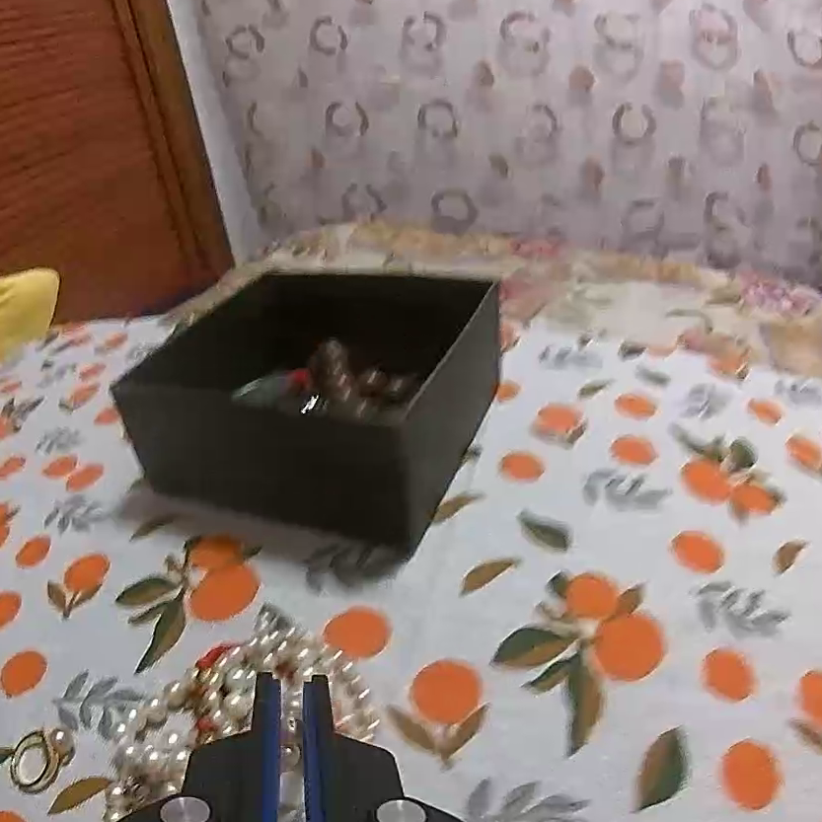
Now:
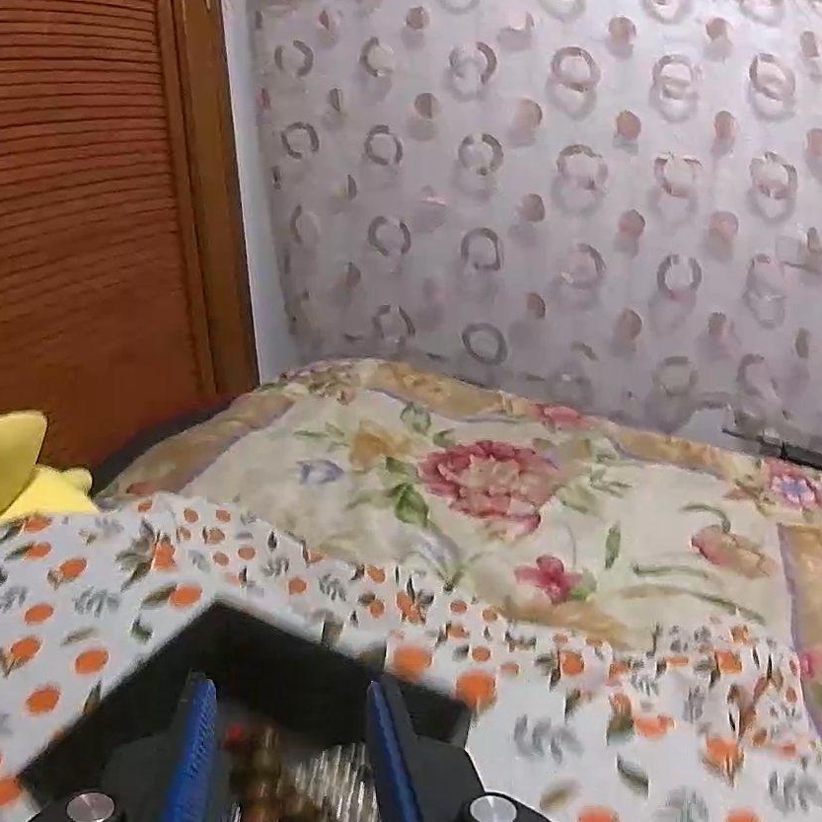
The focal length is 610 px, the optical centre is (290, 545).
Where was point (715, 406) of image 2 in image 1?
[688, 246]
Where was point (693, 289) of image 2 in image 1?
[649, 135]
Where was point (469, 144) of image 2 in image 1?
[412, 24]
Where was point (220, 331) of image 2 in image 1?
[199, 216]
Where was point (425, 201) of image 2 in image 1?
[377, 81]
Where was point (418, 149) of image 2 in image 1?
[363, 34]
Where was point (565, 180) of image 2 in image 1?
[511, 45]
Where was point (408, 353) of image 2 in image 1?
[381, 220]
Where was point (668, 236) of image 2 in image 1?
[618, 88]
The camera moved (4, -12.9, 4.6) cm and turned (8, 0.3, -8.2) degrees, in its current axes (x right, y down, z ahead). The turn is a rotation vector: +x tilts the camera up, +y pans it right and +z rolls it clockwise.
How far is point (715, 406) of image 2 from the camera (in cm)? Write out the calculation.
Match in image 1: (688, 246)
Lens distortion: too large to triangulate
Estimated depth: about 156.0 cm
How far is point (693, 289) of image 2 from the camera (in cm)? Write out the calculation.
Match in image 1: (649, 135)
Lens distortion: too large to triangulate
Estimated depth: about 142.8 cm
